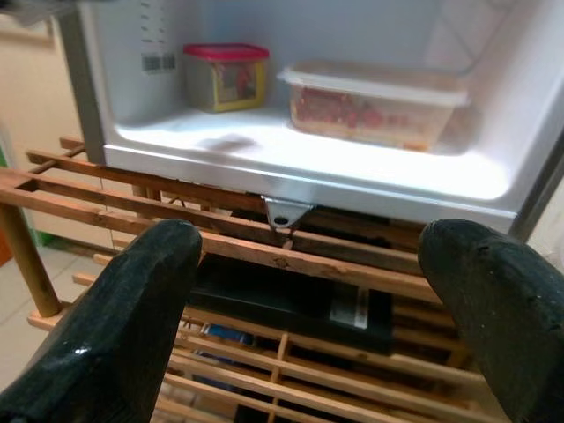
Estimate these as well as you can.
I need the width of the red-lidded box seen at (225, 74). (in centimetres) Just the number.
9.9

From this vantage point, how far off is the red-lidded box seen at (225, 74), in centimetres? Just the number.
40.7

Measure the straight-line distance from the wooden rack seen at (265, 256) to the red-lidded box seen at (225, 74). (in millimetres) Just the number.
239

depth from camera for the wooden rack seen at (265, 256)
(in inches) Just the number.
10.7

